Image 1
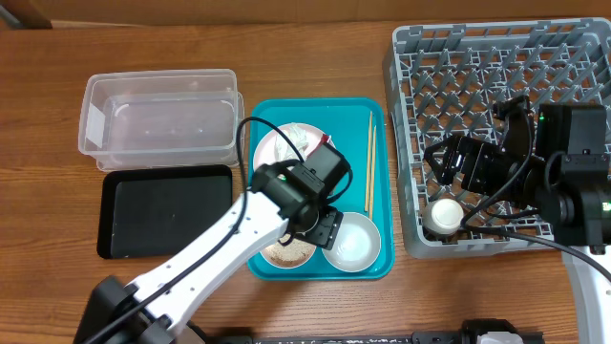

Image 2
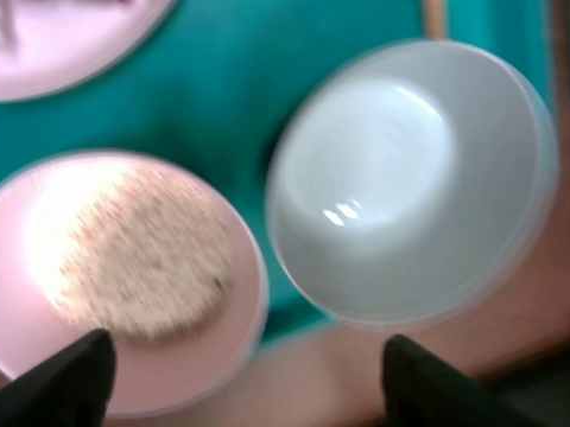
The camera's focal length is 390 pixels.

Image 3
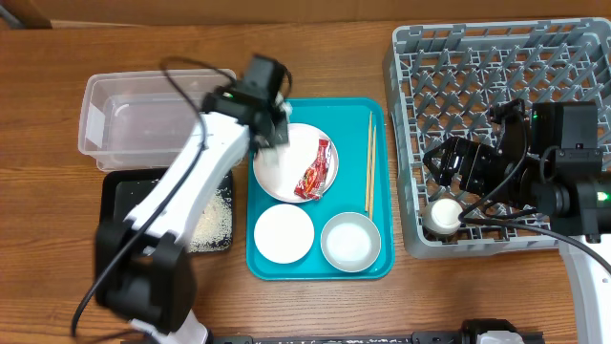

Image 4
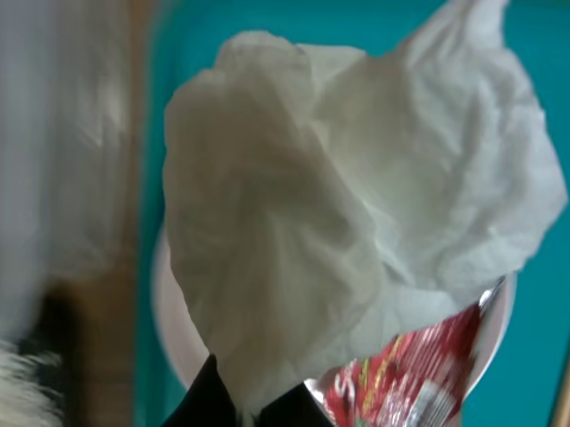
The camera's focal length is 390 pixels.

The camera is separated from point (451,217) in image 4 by 10.3 centimeters.
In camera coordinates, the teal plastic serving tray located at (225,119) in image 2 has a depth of 18.0 centimeters.
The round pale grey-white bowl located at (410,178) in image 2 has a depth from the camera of 20.7 centimeters.
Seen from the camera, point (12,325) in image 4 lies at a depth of 20.0 centimeters.
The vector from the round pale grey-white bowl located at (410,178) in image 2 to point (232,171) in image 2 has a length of 9.3 centimeters.
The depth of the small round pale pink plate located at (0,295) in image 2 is 15.6 centimeters.
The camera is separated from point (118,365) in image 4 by 21.3 centimeters.
